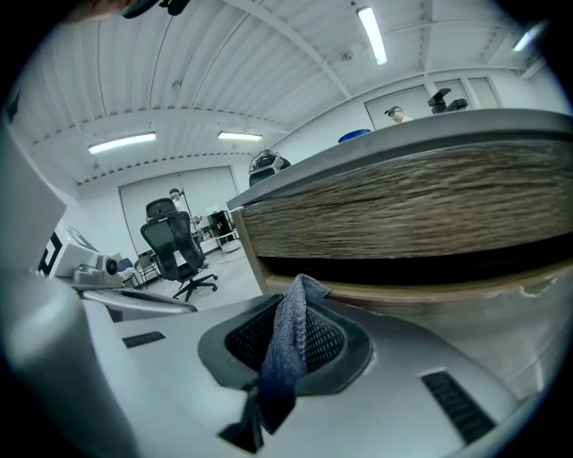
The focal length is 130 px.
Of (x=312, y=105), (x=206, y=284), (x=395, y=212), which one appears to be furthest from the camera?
(x=312, y=105)

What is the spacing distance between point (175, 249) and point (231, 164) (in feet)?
12.932

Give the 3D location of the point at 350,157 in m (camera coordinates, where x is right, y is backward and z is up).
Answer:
(0.032, -0.061, 0.036)

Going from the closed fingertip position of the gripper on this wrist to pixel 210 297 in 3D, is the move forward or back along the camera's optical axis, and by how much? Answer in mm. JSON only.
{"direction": "forward", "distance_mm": 1207}

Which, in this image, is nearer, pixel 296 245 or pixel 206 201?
pixel 296 245

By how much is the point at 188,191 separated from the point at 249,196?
441.8cm

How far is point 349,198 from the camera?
0.068 m

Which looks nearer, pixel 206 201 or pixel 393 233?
pixel 393 233

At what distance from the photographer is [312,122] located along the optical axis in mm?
3119

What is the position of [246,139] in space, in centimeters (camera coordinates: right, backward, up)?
(-121.4, -355.9, 263.3)

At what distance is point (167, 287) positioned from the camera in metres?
1.908

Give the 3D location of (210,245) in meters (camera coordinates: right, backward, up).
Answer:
(-2.222, -3.632, -0.512)

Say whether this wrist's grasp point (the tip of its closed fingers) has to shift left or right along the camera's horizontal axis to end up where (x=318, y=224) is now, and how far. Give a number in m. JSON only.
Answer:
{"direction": "right", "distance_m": 0.027}

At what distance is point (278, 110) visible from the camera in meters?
2.592

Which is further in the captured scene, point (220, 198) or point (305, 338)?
point (220, 198)

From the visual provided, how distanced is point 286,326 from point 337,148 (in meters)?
0.113

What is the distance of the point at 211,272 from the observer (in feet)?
6.770

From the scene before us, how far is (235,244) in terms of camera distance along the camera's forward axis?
3273mm

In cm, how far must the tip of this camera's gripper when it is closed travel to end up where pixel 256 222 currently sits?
6.3

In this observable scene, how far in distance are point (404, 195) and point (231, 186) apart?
16.047 feet

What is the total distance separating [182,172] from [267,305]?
465.3 centimetres

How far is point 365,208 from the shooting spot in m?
0.064

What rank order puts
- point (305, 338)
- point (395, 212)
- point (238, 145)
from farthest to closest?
point (238, 145) > point (305, 338) > point (395, 212)

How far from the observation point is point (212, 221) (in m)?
3.516

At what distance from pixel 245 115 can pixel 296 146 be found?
66.34 inches

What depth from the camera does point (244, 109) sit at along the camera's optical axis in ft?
7.291

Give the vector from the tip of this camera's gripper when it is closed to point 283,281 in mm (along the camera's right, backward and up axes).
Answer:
(3, -24, 0)
